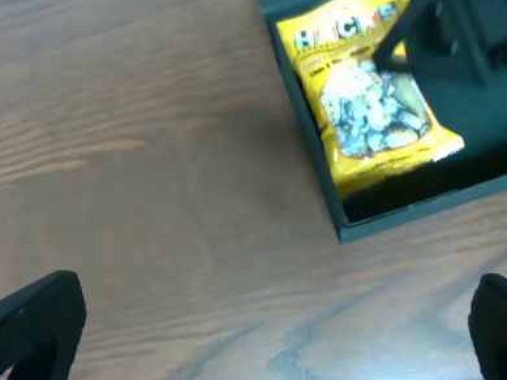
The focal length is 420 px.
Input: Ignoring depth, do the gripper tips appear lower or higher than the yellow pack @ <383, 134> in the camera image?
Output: lower
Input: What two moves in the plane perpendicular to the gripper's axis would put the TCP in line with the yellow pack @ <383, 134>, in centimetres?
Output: 8.8 centimeters right and 6.8 centimeters down
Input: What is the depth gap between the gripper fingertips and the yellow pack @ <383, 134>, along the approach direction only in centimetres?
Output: 23.8 centimeters
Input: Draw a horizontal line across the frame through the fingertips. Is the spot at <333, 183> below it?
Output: no
